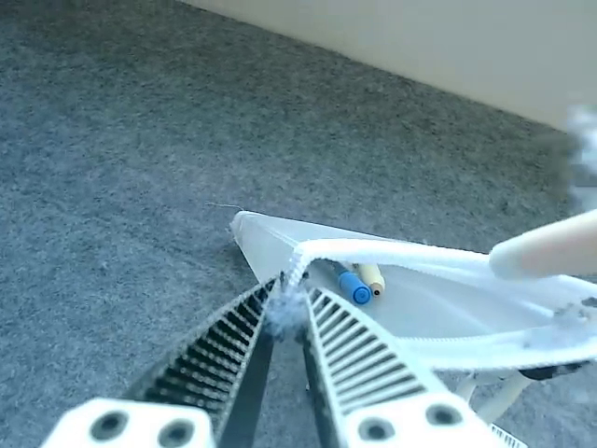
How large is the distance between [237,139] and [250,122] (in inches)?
0.96

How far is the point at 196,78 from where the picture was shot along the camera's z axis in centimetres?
41.1

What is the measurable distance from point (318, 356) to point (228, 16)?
17.87 inches

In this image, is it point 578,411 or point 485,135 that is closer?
point 578,411

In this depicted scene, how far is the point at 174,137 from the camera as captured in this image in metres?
0.370

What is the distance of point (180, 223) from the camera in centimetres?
32.5

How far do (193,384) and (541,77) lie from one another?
44.6cm

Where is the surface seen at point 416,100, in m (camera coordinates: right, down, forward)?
(0.123, -0.125, 0.436)

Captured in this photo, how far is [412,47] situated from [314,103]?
0.118 m

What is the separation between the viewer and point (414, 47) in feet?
1.404

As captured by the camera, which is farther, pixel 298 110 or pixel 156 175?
pixel 298 110

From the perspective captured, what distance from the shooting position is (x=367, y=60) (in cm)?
45.5

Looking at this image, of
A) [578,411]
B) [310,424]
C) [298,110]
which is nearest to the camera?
[310,424]

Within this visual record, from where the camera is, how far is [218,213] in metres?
0.334

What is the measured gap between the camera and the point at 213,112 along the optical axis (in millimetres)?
390

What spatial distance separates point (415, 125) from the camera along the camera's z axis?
0.415 m

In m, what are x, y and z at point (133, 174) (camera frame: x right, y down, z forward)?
(-0.133, -0.039, 0.345)
